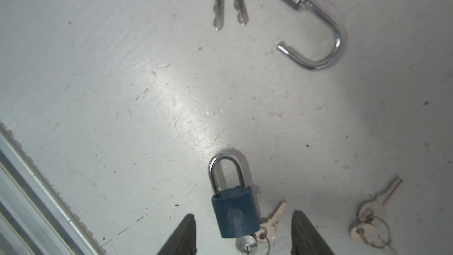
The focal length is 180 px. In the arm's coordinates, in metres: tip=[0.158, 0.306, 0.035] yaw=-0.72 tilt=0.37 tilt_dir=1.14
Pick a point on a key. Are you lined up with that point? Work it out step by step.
Key: pixel (245, 245)
Spot straight below the gripper: (238, 215)
Gap right in the picture ≈ 0.003 m
Gap up in the picture ≈ -0.028 m
Picture right, in the arm's axes = (cos(yaw), sin(yaw)) = (cos(-0.72), sin(-0.72)) = (0.752, -0.659)
Picture up, in the arm's axes = (-sin(yaw), cos(yaw)) = (0.659, 0.752)
Move = gap right × picture right + gap up × picture up = 0.003 × (0.752, -0.659) + (-0.028) × (0.659, 0.752) = (-0.016, -0.023) m
Target = tip + move = (0.158, 0.306) + (-0.016, -0.023) = (0.142, 0.283) m
Length of the move = √((-0.016)² + (-0.023)²) = 0.028 m
Lined up (within 0.02 m)? 0.028 ≥ 0.02, so no
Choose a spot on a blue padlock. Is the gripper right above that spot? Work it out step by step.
Blue padlock: pixel (234, 205)
Spot straight below the gripper: (238, 215)
Gap right in the picture ≈ -0.002 m
Gap up in the picture ≈ 0.005 m
Picture right, in the arm's axes = (cos(yaw), sin(yaw)) = (cos(-0.72), sin(-0.72)) = (0.752, -0.659)
Picture up, in the arm's axes = (-sin(yaw), cos(yaw)) = (0.659, 0.752)
Move = gap right × picture right + gap up × picture up = -0.002 × (0.752, -0.659) + 0.005 × (0.659, 0.752) = (0.002, 0.005) m
Target = tip + move = (0.158, 0.306) + (0.002, 0.005) = (0.160, 0.311) m
Length of the move = √(0.002² + 0.005²) = 0.005 m
Lined up (within 0.02 m)? 0.005 < 0.02, so yes
